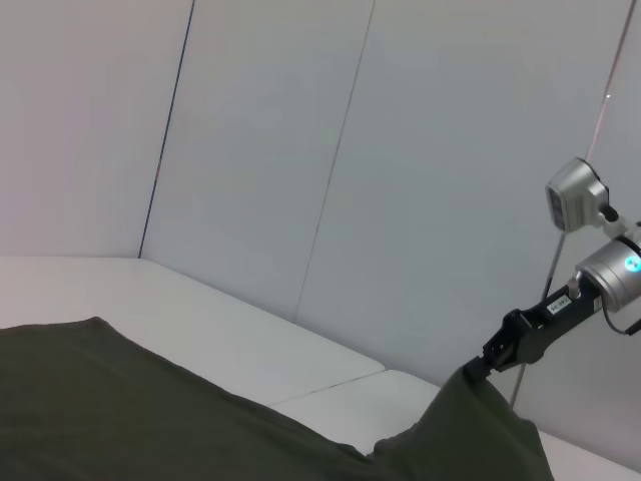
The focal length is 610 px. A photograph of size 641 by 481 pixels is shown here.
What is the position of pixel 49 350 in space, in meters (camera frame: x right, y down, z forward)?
(-0.288, 0.116, 0.673)

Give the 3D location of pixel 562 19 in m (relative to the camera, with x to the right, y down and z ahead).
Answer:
(0.329, -0.299, 0.818)

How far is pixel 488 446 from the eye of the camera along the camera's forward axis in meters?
0.577

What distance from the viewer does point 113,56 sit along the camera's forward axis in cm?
105.4

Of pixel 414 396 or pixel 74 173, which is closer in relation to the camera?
pixel 414 396

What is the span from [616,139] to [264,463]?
587mm

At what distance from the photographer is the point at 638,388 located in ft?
2.505

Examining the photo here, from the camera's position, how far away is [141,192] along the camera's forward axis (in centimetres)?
118.6

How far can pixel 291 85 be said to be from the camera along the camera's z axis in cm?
104.6

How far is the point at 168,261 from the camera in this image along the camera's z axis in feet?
3.921

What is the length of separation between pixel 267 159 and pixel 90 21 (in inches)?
14.18

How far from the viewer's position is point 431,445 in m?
0.591

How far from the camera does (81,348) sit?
2.289 feet

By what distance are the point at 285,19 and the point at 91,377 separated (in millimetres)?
696

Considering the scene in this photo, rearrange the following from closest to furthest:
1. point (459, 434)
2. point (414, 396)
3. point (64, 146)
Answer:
point (459, 434) → point (414, 396) → point (64, 146)

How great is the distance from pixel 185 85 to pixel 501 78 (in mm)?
599

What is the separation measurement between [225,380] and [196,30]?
721 mm

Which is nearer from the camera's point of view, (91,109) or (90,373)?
(90,373)

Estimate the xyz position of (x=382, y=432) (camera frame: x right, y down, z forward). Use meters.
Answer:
(0.076, 0.209, 0.680)

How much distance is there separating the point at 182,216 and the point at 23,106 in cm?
33.9

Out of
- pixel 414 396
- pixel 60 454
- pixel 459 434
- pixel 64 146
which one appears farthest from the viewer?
pixel 64 146

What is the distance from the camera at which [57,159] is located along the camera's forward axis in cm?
102.3
